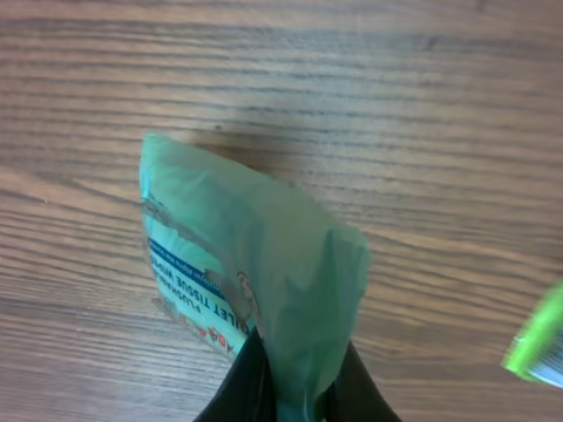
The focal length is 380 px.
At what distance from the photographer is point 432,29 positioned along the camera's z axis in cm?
20.3

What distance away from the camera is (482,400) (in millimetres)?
239

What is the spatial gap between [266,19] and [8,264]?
0.194 metres

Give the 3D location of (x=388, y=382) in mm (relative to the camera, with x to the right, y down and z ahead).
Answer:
(67, 107, 234)

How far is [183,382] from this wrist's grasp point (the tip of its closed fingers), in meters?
0.163

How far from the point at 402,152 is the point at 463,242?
0.216 ft

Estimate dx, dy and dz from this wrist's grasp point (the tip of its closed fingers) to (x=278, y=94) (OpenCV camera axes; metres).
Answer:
(-0.005, -0.098, 0.111)

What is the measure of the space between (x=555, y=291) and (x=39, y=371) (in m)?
0.314

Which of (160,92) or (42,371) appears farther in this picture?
(42,371)

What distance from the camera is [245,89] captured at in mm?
205

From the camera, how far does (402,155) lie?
0.699 ft

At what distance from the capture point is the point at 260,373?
70 millimetres

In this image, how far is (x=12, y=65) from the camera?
19.9cm

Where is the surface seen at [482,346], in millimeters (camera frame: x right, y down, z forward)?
(127, 85, 233)

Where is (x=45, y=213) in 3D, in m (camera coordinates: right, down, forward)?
(-0.128, 0.002, 0.211)

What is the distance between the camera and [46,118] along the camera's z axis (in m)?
0.204

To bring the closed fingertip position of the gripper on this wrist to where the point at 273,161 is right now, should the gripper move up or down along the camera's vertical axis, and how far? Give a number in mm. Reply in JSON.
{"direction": "up", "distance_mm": 62}

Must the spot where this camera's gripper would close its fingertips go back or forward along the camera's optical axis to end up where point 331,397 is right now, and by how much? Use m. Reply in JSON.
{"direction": "back", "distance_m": 0.031}

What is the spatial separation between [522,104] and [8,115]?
0.922 ft

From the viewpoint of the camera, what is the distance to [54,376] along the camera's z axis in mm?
226

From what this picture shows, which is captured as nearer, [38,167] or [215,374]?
[38,167]

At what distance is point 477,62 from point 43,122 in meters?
0.238

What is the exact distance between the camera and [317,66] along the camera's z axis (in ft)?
0.670

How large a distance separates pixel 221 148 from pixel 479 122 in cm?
14.7

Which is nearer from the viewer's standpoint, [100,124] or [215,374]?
[100,124]
